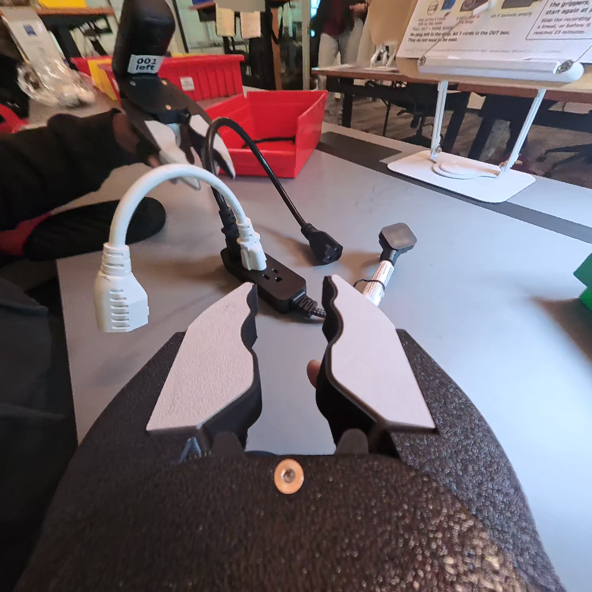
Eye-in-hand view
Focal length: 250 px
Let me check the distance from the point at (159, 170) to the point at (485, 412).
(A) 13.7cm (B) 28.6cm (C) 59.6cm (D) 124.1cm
B
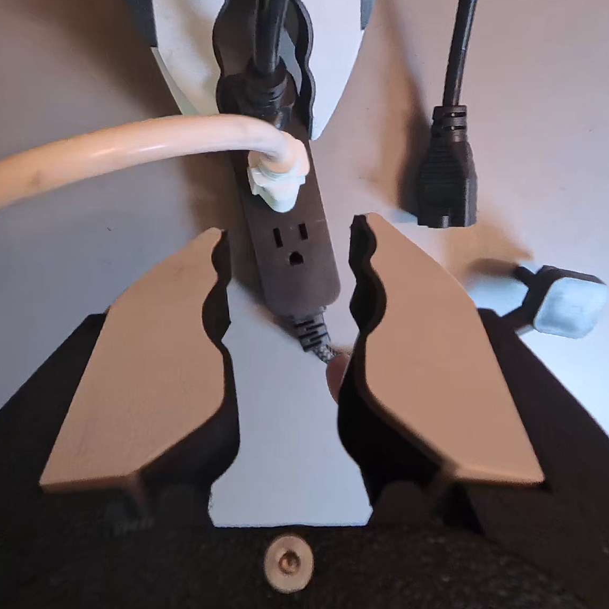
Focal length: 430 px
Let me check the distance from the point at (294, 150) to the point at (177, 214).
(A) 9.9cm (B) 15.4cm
A
